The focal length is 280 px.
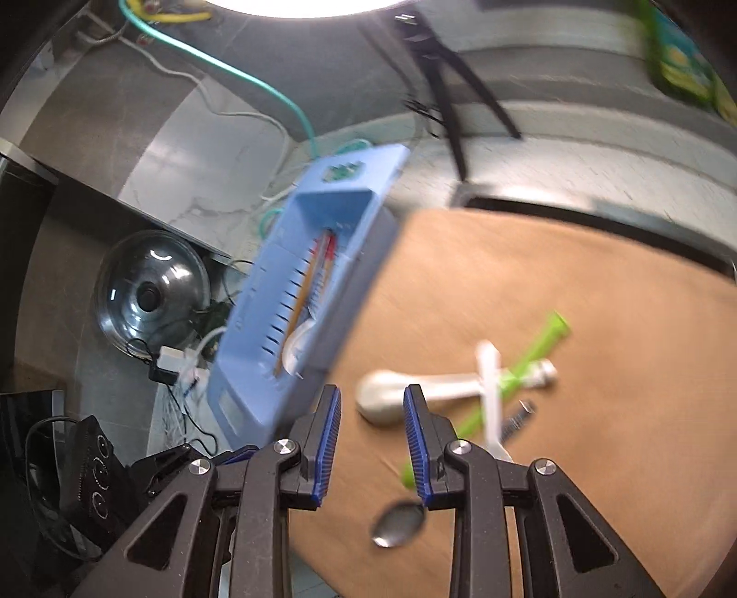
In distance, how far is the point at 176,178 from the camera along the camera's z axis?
384mm

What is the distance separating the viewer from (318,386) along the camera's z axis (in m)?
0.284

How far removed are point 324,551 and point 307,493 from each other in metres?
0.250

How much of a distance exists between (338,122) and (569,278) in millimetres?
461

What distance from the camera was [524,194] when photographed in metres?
0.254

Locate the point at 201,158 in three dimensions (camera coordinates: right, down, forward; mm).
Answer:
(-318, -306, 404)

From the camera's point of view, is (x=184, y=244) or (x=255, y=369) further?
(x=184, y=244)

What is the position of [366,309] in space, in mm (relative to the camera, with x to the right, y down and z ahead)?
(-4, -10, 278)

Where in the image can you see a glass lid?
(152, 290)

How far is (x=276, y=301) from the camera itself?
39.8 cm

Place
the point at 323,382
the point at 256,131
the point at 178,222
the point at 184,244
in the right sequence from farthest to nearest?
the point at 184,244
the point at 256,131
the point at 178,222
the point at 323,382

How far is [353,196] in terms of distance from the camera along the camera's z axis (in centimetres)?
29.8

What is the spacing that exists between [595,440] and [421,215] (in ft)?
0.838

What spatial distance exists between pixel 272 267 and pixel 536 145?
0.392 m

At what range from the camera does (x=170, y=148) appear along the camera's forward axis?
351 millimetres

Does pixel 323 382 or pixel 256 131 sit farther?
pixel 256 131

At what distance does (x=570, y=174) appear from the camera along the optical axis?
0.747 feet

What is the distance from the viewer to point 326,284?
36.0 cm
